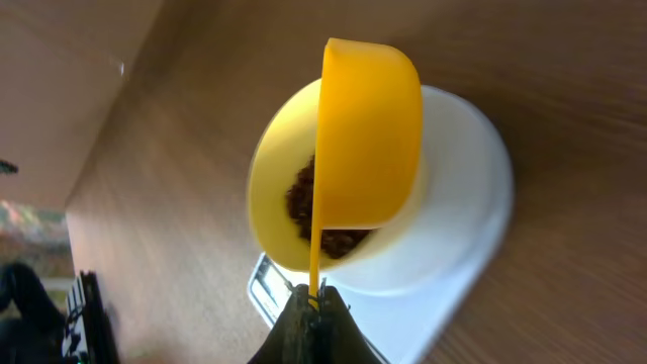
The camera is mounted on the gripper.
Checking pixel (130,299) against the bowl at (278,192), the farther from the camera turns out to be pixel (130,299).
The depth at the scoop at (369,132) is ten centimetres.
The z-distance from the camera to pixel (191,215) is forty-three centimetres.
Along the camera's viewing axis, pixel (555,104) is twenty centimetres out.
Measured from the camera, the farther of pixel (386,245) and pixel (227,104) is pixel (227,104).
